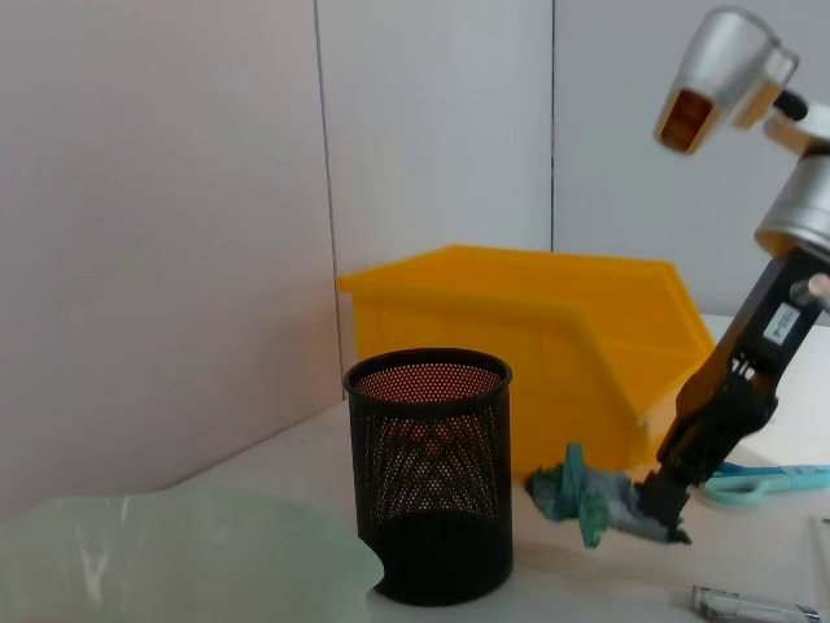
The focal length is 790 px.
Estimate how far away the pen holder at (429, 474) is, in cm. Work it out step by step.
Actual size ≈ 7.6 cm
Opposite edges: (354, 477), (509, 476)
Size in the image = √((509 - 354)² + (477 - 476)²) = 155 px
Distance from the camera = focal length × actual size / size in the image = 790 × 7.6 / 155 = 38.7 cm
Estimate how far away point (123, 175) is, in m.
0.46
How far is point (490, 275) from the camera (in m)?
0.62
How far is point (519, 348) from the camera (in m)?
0.47
